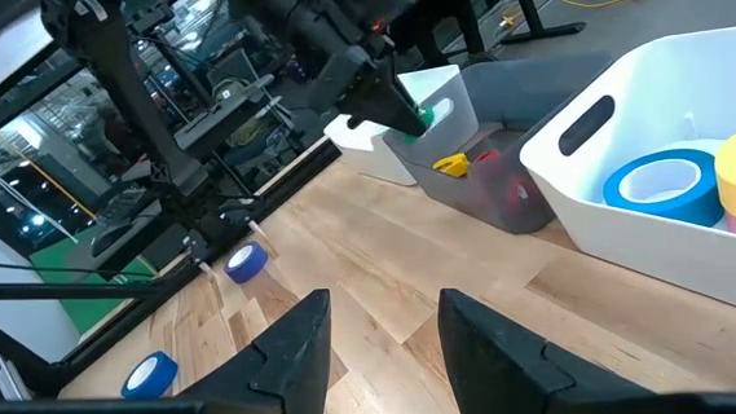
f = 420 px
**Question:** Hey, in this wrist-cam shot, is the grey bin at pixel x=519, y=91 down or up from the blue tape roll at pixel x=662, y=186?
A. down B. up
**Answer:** B

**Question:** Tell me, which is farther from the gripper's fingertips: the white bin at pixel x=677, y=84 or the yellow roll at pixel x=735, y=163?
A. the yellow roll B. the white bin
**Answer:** B

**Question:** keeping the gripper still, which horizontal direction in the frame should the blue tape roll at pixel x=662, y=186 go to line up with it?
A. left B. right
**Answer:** A

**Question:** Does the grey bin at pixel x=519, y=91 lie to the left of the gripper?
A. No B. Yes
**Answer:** A

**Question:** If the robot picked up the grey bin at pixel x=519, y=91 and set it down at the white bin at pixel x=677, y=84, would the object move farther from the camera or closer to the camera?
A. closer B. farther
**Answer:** A

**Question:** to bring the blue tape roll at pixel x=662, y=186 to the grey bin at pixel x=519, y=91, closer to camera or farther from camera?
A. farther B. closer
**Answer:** A

